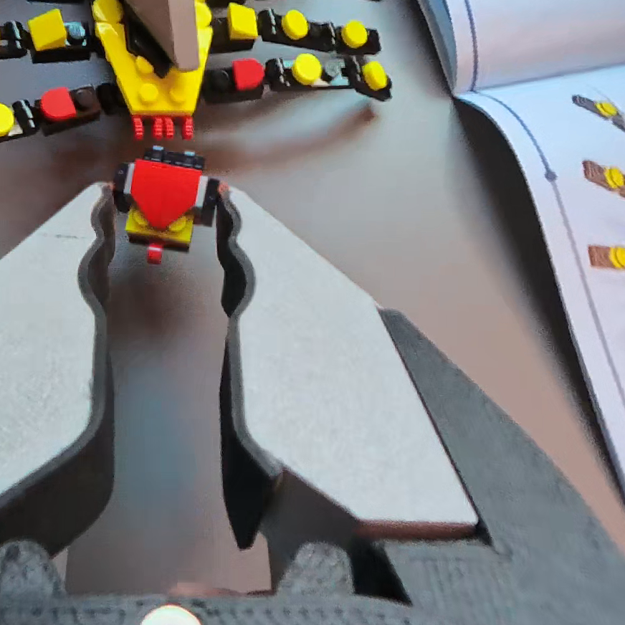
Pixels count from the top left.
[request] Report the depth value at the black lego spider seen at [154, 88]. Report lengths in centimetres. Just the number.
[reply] 13.5
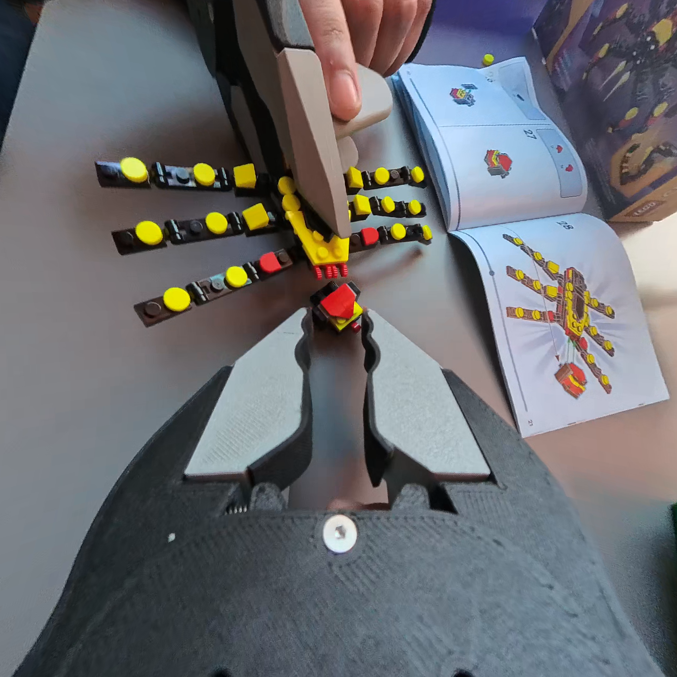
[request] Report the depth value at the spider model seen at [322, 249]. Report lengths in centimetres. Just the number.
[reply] 12.4
